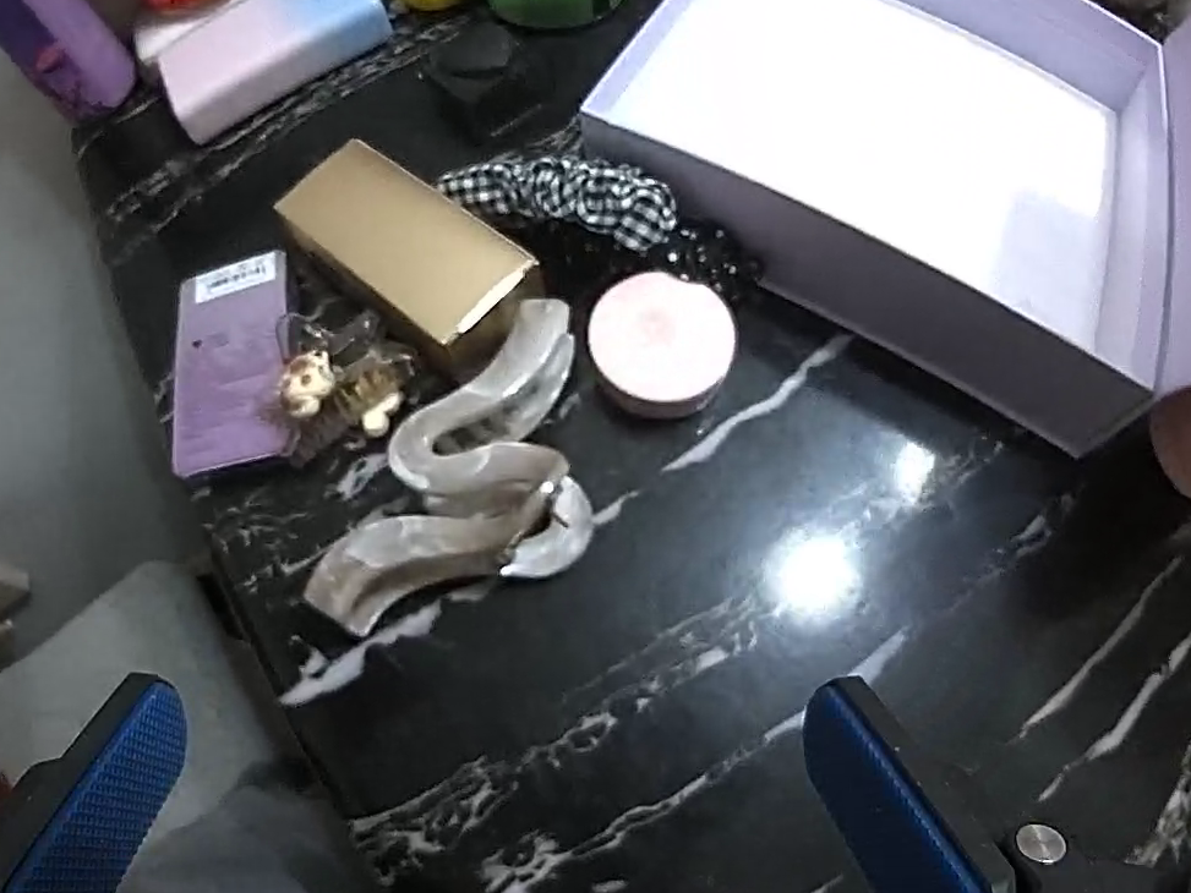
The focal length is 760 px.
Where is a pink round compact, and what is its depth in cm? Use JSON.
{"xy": [661, 343], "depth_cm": 25.9}
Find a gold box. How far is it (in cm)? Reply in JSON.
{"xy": [408, 251], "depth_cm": 26.8}
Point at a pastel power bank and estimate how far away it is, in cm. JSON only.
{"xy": [279, 49], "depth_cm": 32.9}
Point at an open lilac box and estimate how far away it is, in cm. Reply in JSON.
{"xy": [916, 135], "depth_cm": 29.1}
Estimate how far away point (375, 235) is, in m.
0.272
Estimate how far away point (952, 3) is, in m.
0.298
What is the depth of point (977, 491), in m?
0.241
